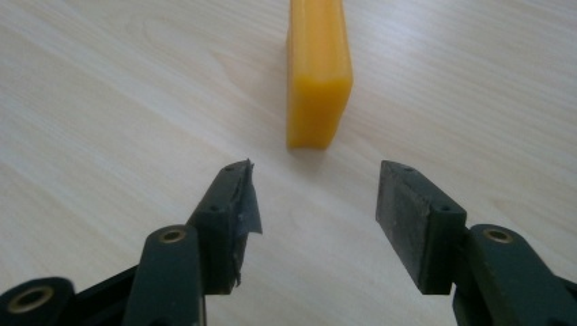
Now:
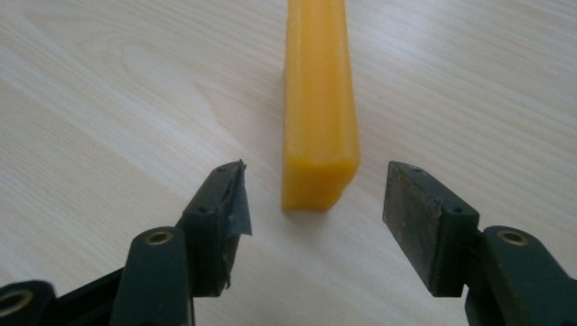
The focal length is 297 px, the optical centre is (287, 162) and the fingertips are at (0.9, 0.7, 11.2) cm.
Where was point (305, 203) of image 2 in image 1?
[308, 136]
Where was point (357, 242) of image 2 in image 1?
[354, 176]
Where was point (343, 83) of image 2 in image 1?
[340, 25]
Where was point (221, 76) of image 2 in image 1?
[231, 45]
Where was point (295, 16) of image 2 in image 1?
out of view
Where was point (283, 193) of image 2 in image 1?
[288, 131]
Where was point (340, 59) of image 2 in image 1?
[338, 8]
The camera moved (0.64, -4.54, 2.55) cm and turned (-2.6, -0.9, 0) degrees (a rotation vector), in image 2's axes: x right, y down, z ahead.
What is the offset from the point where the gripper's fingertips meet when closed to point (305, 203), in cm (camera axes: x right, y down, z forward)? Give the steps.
Same point in image 1: (308, 136)
Lens distortion: small
Without the rotation = (308, 136) rotated by (2.6, 0.9, 0) degrees = (313, 122)
Disparity in y = 122 - 203 = -81 px
Pixels from centre = 122 - 162 = -40 px
Depth = (focal length × move down - pixels from centre × move ahead) / disparity = (297 × (-4.54) - (-40) × 2.55) / (-81) = (-1348.38 - (-102)) / (-81) = -1246.38 / (-81) = 15.4 cm
Right of the camera = (x - centre x) × depth / focal length = (305 - 287) × 15.4 / 297 = 0.9 cm
Down from the camera = (y - centre y) × depth / focal length = (203 - 162) × 15.4 / 297 = 2.1 cm
From the fingertips = (right, down, depth) - fingertips = (0.9, 2.1, 15.4) - (0.9, 0.7, 11.2) = (0.0, 1.4, 4.2) cm
Would closing now pinch that exact spot? no
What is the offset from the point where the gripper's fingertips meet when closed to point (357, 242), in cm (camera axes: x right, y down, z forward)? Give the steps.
Same point in image 1: (354, 176)
Lens distortion: small
Without the rotation = (354, 176) rotated by (2.6, 0.9, 0) degrees = (359, 163)
Disparity in y = 163 - 242 = -79 px
Pixels from centre = 163 - 162 = 1 px
Depth = (focal length × move down - pixels from centre × move ahead) / disparity = (297 × (-4.54) - 1 × 2.55) / (-79) = (-1348.38 - 2.55) / (-79) = -1350.93 / (-79) = 17.1 cm
Right of the camera = (x - centre x) × depth / focal length = (357 - 287) × 17.1 / 297 = 4.0 cm
Down from the camera = (y - centre y) × depth / focal length = (242 - 162) × 17.1 / 297 = 4.6 cm
From the fingertips = (right, down, depth) - fingertips = (4.0, 4.6, 17.1) - (0.9, 0.7, 11.2) = (3.1, 3.9, 5.9) cm
Would closing now pinch that exact spot? no
